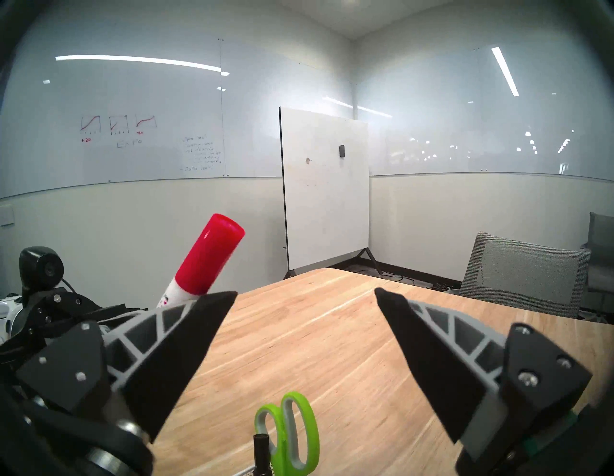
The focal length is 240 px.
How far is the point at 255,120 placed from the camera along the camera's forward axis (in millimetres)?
2085

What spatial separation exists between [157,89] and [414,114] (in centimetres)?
243.2

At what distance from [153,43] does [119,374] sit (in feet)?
7.59

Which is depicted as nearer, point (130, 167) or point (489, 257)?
point (489, 257)

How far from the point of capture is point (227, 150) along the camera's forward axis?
1959 millimetres

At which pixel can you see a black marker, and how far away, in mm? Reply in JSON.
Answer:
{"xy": [261, 441], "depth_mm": 185}

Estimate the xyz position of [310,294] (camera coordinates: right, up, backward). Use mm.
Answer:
(26, -217, -796)

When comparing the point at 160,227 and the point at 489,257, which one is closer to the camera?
the point at 489,257

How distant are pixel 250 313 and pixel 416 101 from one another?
2671 mm

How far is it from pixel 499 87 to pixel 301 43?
6.603ft

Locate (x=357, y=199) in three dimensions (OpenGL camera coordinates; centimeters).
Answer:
(63.0, 37.1, -267.0)

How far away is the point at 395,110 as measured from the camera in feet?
8.23

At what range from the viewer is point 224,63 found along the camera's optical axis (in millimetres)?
1823

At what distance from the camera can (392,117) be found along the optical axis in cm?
255.6

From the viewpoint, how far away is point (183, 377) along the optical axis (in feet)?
0.23

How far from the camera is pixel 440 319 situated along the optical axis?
0.08m

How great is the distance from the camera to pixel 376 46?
252.1cm
